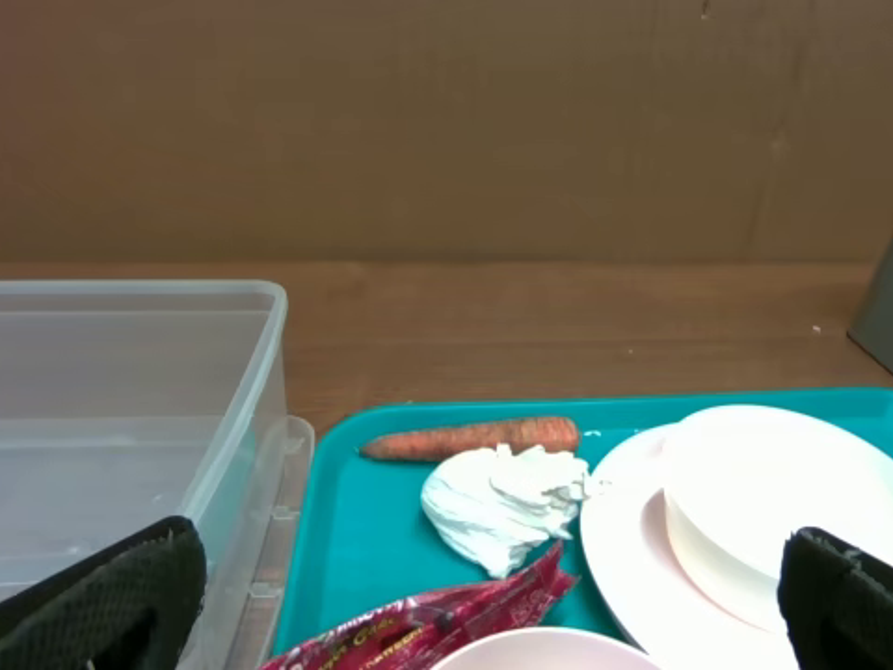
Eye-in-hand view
Question: How far ahead, along the approach direction, is the carrot seen at [425, 445] from the gripper fingers?
a) 21.5 centimeters
b) 44.5 centimeters
Answer: a)

Question: to point at the small bowl seen at [549, 641] how must the gripper move in left right and up down
a) right by 2.0 centimeters, up by 11.7 centimeters
b) right by 2.0 centimeters, down by 11.7 centimeters
c) left by 2.0 centimeters, down by 11.7 centimeters
d) left by 2.0 centimeters, up by 11.7 centimeters
Answer: b)

Question: The small bowl seen at [549, 641]: how far in front of the fingers, along the direction the hand points?
a) 10.9 centimeters
b) 7.3 centimeters
Answer: b)

Question: what's the side-to-side gap from the fingers to the carrot seen at [425, 445]
a) right by 4.0 centimeters
b) left by 4.0 centimeters
Answer: b)

